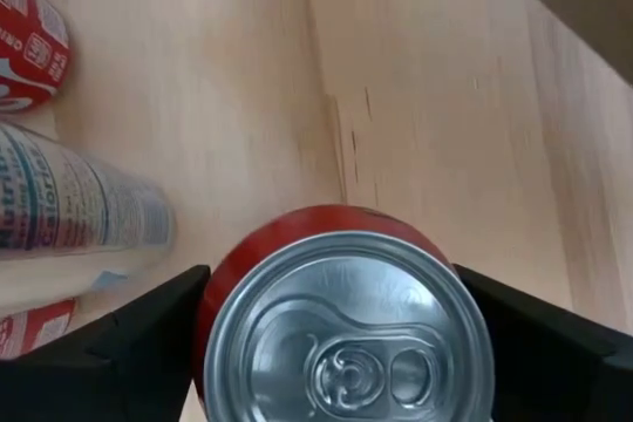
What is the depth value of the red can at (5, 339)? Tell me briefly. -> Depth: 140 millimetres.
To get the tool pointing straight at the red can at (5, 339), which way do I go and by how much? Tell me briefly. -> Translate 118 millimetres to the left and 37 millimetres down.
